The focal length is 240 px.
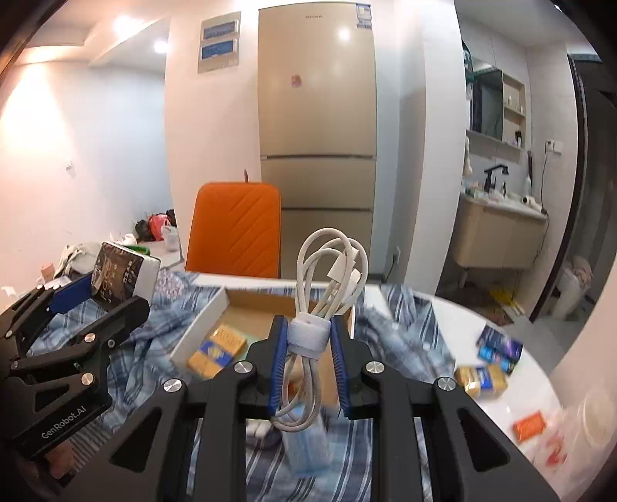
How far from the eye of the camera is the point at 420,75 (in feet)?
2.66

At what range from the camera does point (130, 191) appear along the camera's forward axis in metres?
2.31

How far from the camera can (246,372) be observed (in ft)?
0.24

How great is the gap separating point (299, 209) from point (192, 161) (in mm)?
1023

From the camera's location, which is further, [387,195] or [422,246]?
[387,195]

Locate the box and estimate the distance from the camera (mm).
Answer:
(201, 332), 348 mm

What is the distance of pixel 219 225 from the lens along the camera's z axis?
722 mm

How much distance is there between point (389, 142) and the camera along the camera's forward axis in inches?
52.89

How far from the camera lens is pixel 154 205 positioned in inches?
109.73

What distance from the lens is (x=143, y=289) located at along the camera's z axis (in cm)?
11.9

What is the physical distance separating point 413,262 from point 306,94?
101.0 centimetres

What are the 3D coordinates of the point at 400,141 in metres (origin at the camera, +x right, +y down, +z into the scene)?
(0.581, -0.753, 1.286)

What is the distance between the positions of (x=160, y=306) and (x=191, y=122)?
1.52 meters

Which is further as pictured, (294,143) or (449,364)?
(294,143)

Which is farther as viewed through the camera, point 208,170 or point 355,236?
point 208,170

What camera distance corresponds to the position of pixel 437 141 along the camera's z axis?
35.96 inches

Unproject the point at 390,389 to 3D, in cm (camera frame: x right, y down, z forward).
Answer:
(2.6, 4.1, 6.4)

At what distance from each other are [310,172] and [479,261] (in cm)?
112.5

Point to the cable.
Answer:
(328, 294)

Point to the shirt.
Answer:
(401,332)
